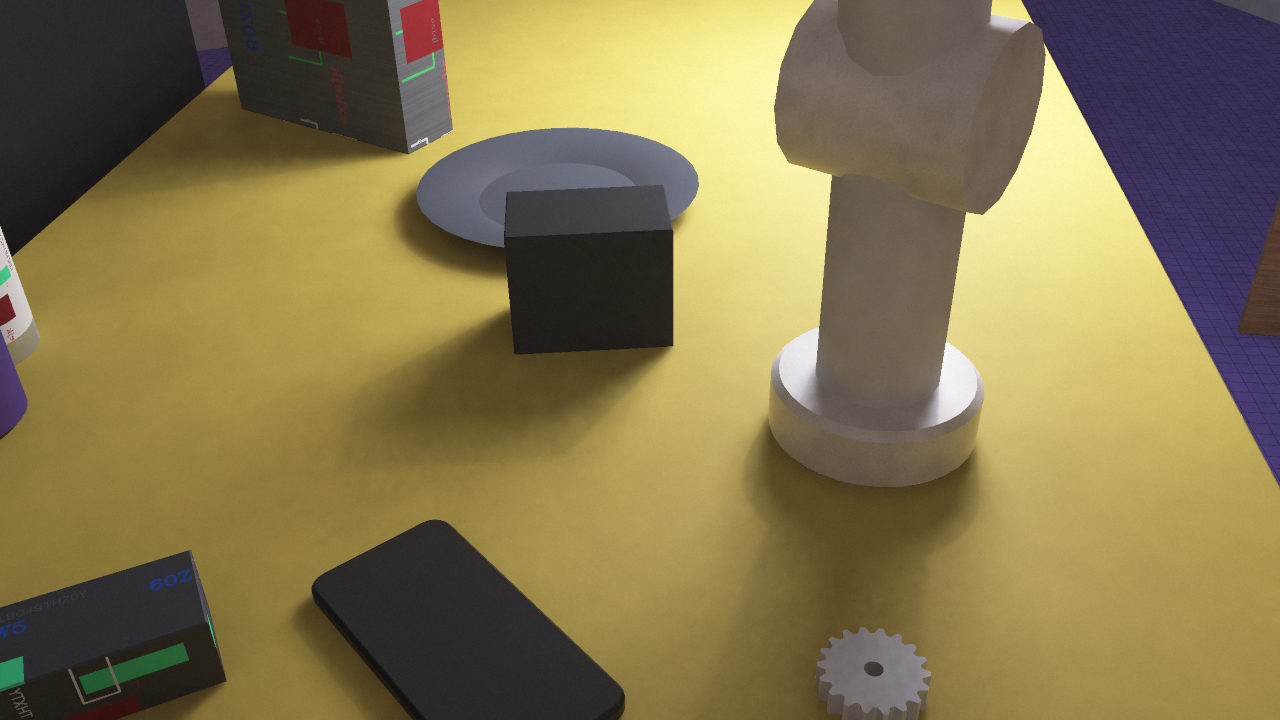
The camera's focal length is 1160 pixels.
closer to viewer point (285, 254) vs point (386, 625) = point (386, 625)
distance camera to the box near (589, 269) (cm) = 64
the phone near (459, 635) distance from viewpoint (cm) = 48
